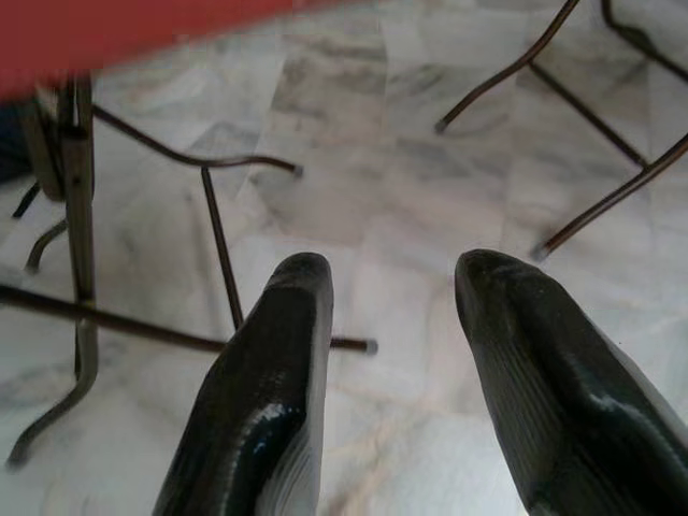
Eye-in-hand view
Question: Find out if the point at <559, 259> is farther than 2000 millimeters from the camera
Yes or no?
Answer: no

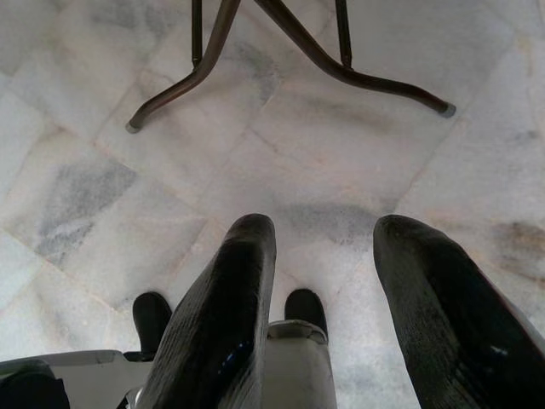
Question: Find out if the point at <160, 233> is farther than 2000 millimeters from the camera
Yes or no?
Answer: no

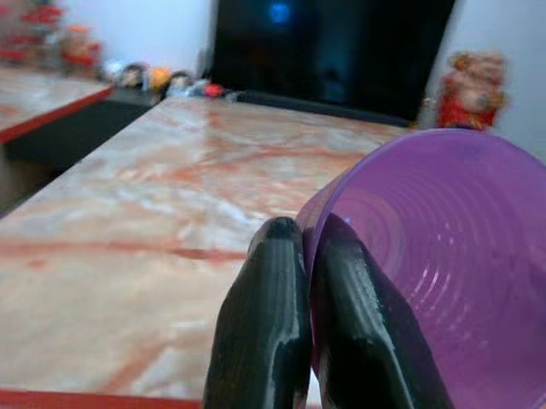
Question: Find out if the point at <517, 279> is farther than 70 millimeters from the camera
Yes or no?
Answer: yes

